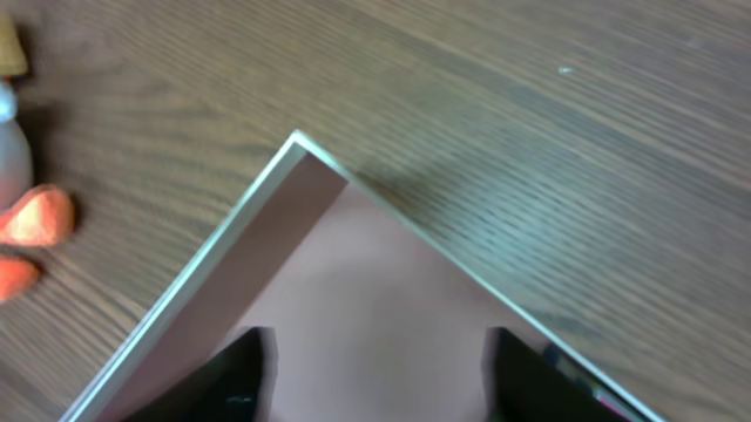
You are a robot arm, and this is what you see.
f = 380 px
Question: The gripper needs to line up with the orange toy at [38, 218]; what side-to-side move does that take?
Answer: Left: 17.9 cm.

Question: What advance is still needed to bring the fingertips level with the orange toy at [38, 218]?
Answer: 10.8 cm.

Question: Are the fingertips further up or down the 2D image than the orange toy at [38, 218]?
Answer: Down.

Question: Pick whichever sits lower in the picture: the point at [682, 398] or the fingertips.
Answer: The point at [682, 398].

